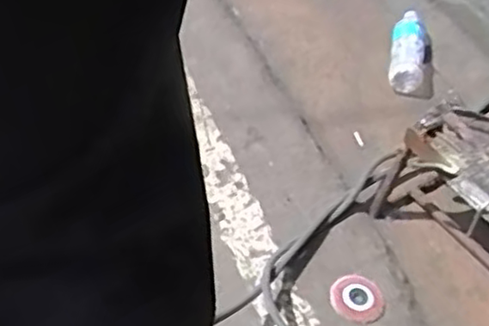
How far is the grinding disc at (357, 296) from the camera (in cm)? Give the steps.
Endpoints: (329, 298), (384, 298)
Physical size ~ 9.6 cm
Size in pixels = 384 - 329 = 55 px
Focal length ~ 680 px
Depth = focal length * physical size / size in pixels = 680 * 9.6 / 55 = 118.7 cm
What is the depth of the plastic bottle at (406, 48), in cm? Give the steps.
Endpoints: (410, 10), (405, 95)
Physical size ~ 20.2 cm
Size in pixels = sqrt((410 - 405)**2 + (95 - 10)**2) = 85 px
Depth = focal length * physical size / size in pixels = 680 * 20.2 / 85 = 161.6 cm
